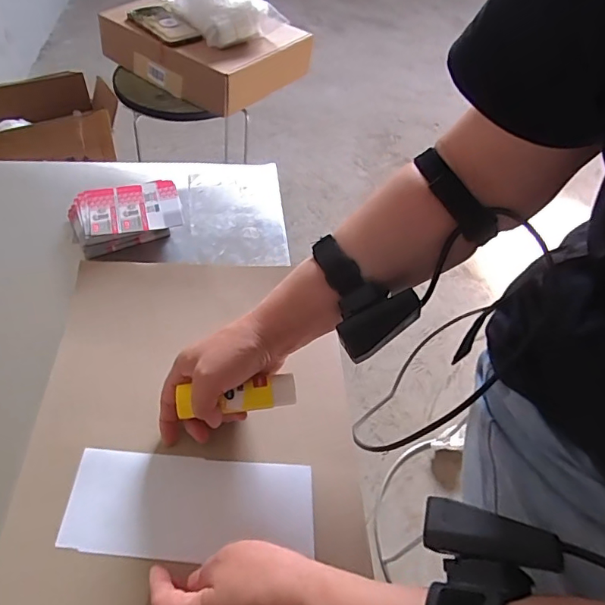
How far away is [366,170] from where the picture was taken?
58.87 inches

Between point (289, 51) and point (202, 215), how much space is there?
0.453 metres

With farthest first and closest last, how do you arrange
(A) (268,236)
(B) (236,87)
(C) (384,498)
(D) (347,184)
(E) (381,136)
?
(E) (381,136), (D) (347,184), (C) (384,498), (B) (236,87), (A) (268,236)

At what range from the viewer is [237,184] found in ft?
2.275

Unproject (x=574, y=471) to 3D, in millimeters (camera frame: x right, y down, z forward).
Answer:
(181, 111, 351)

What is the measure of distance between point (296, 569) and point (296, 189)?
3.929 ft

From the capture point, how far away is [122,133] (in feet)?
4.550

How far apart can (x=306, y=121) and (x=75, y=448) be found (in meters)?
1.467

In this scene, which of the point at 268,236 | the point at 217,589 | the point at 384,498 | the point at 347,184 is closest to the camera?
the point at 217,589

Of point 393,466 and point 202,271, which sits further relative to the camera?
point 393,466

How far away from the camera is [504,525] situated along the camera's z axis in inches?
11.54

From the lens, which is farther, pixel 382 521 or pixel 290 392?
pixel 382 521

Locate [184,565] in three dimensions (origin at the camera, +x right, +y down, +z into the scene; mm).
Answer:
(-94, 204, 391)

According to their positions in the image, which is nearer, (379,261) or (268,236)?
(379,261)

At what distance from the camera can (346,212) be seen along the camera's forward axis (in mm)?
1329

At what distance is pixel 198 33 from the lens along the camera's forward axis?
0.836 m

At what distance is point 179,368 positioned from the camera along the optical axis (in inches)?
16.46

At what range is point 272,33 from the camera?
88.7cm

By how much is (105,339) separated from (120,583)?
0.233m

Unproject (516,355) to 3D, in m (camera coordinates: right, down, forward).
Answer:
(0.161, 0.038, 0.384)

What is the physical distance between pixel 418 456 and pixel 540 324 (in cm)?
63.5

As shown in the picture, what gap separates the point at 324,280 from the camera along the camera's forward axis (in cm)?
40.3

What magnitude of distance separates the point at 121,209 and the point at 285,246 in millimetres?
215
